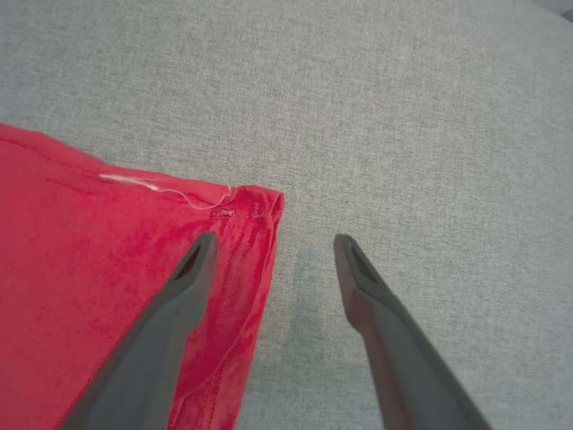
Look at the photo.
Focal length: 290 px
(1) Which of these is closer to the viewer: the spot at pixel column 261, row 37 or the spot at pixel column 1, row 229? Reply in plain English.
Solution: Closer: the spot at pixel column 1, row 229
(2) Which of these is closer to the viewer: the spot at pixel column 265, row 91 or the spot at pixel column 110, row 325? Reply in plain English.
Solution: Closer: the spot at pixel column 110, row 325
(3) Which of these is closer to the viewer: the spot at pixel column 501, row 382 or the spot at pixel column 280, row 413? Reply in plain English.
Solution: Closer: the spot at pixel column 280, row 413
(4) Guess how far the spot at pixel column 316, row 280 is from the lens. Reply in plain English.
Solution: Approximately 151 millimetres.
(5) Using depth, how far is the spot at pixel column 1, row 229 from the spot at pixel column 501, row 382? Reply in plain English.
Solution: Looks like 272 millimetres.
